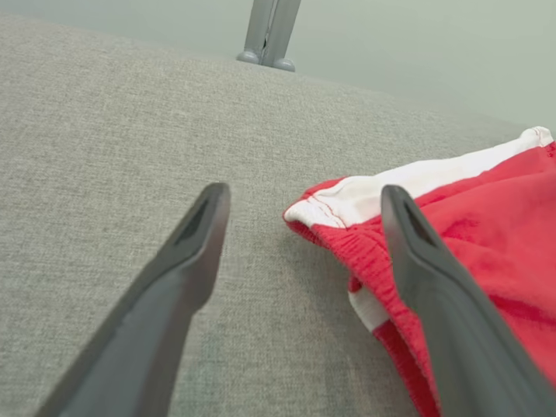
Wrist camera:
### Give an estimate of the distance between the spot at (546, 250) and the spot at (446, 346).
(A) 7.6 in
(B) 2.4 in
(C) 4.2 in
A

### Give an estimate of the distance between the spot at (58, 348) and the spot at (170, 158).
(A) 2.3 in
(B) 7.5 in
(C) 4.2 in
C

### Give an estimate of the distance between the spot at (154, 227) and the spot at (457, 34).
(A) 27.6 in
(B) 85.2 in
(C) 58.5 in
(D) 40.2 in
A

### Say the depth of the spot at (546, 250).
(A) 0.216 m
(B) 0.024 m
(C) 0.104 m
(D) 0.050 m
A

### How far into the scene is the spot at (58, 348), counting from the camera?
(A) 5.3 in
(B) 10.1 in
A

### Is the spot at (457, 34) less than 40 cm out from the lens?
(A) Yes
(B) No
B

